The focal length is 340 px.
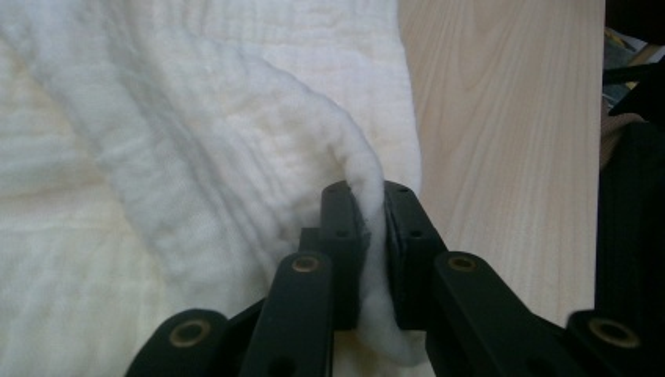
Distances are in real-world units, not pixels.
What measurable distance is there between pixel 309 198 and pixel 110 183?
5.2cm

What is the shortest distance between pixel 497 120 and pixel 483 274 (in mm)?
112

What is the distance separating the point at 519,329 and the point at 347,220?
4.1cm

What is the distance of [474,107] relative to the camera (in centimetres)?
15.4

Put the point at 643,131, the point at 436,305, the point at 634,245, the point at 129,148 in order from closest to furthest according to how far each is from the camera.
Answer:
the point at 436,305 → the point at 129,148 → the point at 634,245 → the point at 643,131

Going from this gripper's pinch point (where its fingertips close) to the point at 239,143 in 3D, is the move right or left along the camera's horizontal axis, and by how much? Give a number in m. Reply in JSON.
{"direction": "left", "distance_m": 0.037}

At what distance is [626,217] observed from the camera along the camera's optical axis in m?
0.217

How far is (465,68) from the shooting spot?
16.3cm

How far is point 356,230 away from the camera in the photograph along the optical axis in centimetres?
8.0

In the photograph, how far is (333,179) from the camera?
0.330 feet

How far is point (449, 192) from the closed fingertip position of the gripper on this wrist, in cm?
4.2

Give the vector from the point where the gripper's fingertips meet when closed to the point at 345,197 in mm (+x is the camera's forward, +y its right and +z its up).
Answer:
(-23, -6, 5)

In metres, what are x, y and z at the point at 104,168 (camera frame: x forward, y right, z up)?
(0.088, -0.060, 0.005)

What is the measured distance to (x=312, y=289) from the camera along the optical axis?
6.1 cm

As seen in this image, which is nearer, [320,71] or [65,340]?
[65,340]

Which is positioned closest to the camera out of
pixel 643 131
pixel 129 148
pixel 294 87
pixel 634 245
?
pixel 129 148

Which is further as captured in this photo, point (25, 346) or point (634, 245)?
point (634, 245)

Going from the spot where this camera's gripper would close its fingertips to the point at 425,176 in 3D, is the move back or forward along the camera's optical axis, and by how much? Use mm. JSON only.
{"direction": "forward", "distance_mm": 20}

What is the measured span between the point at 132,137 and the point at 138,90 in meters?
0.015

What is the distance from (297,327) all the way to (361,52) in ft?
0.365

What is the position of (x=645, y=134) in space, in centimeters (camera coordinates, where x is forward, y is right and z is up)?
(25.3, 23.4, 4.1)

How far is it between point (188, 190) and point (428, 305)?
0.213 feet

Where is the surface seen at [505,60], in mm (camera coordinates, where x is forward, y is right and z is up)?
(172, 88, 65)

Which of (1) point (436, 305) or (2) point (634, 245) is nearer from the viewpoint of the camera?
(1) point (436, 305)

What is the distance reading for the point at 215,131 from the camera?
0.326 ft

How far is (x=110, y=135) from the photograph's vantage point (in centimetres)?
9.0

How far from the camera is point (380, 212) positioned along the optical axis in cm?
9.1
